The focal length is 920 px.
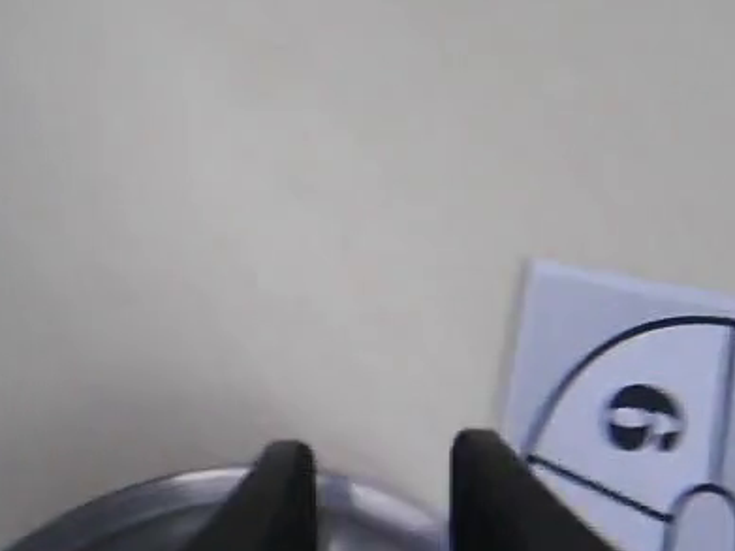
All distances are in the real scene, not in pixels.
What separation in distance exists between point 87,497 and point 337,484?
0.254ft

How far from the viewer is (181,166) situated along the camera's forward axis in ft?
0.87

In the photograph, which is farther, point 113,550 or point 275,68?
point 275,68

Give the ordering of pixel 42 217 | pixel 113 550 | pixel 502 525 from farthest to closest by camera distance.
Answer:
1. pixel 42 217
2. pixel 113 550
3. pixel 502 525

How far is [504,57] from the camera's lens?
282 millimetres

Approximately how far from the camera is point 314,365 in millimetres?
261

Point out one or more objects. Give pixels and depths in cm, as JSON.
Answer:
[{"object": "board", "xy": [724, 420], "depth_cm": 27.4}]

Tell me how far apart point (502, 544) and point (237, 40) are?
0.21 metres

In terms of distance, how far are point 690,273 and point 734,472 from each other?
59 mm

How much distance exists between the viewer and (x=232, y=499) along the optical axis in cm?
9.8

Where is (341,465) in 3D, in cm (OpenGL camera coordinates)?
(-0.7, -5.3, -25.8)

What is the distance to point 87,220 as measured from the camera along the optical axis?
0.26 m

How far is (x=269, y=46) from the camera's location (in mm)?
273

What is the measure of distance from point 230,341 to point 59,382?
4.7cm

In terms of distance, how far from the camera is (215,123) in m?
0.27

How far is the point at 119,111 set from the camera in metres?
0.26

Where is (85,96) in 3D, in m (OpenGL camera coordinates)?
(-0.080, 0.051, -0.264)

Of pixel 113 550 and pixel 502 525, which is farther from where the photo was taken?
pixel 113 550
